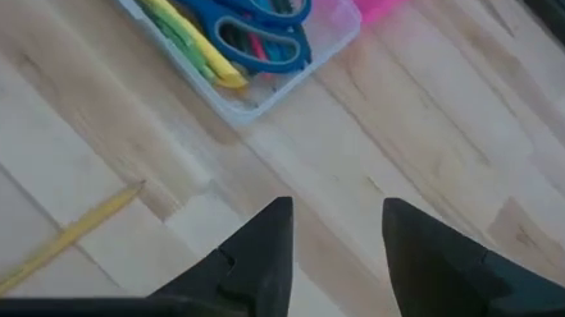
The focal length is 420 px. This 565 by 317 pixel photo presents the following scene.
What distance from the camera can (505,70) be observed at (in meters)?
0.387

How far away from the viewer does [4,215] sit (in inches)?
10.04

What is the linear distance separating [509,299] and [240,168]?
0.818ft

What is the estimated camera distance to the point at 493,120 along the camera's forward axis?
370mm

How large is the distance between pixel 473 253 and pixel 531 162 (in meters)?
0.356

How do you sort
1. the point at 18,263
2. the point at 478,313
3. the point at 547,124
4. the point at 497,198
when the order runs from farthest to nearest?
1. the point at 547,124
2. the point at 497,198
3. the point at 18,263
4. the point at 478,313

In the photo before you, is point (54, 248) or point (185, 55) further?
point (185, 55)

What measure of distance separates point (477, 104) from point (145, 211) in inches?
11.54

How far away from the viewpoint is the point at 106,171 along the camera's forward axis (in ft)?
0.902

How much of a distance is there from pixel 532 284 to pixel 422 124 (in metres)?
0.301

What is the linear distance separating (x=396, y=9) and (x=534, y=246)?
24.0 cm

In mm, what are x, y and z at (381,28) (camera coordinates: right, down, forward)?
(86, -114, 358)

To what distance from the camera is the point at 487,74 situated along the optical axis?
0.380m

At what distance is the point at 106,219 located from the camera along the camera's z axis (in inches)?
10.60

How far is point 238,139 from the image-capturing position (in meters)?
0.303

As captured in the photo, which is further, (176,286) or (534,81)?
(534,81)

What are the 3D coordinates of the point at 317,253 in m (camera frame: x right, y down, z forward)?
(0.025, 0.068, 0.301)

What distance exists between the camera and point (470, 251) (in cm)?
7.4

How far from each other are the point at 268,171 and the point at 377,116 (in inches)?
4.07

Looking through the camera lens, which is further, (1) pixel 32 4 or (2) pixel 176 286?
(1) pixel 32 4

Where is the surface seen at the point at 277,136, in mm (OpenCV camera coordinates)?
(-3, -17, 312)

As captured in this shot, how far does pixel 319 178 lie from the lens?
314mm

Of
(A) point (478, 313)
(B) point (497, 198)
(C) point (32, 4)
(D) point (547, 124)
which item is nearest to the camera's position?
(A) point (478, 313)
